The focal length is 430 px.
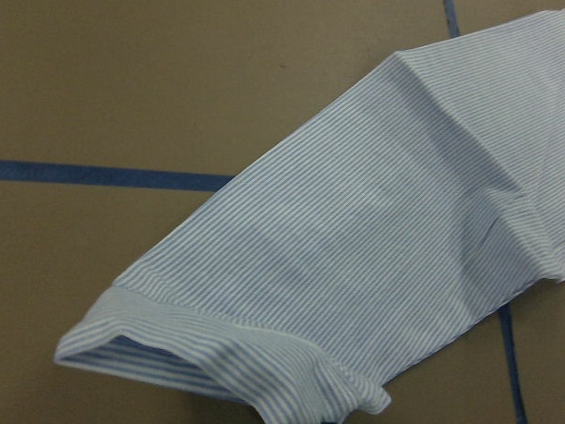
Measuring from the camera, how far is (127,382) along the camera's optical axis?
193 mm

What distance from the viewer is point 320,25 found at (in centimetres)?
28.1

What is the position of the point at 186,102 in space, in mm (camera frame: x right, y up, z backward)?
(-53, 60, -238)

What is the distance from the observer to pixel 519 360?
0.262 meters

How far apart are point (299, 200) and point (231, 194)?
3.7cm

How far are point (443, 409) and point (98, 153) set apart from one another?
232mm

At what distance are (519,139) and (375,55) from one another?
0.372ft

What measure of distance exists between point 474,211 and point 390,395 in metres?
0.121

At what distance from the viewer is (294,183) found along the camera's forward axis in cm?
23.4

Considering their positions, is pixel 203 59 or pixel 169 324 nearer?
pixel 169 324

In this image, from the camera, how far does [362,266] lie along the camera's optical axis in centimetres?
23.5

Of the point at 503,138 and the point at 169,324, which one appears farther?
the point at 503,138

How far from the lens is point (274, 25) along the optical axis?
0.885 feet

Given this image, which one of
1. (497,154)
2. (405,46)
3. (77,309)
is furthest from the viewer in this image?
(405,46)

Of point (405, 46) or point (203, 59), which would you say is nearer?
point (203, 59)

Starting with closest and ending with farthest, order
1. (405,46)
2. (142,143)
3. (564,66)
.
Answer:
(142,143) < (405,46) < (564,66)

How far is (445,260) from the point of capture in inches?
10.01

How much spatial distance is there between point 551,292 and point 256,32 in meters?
0.255

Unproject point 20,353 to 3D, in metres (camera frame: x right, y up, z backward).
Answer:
(-0.114, -0.061, -0.186)

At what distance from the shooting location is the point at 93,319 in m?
0.173

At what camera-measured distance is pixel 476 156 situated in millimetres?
271

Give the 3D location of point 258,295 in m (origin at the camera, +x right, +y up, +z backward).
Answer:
(-0.012, -0.040, -0.209)

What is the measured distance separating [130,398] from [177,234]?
0.251 ft
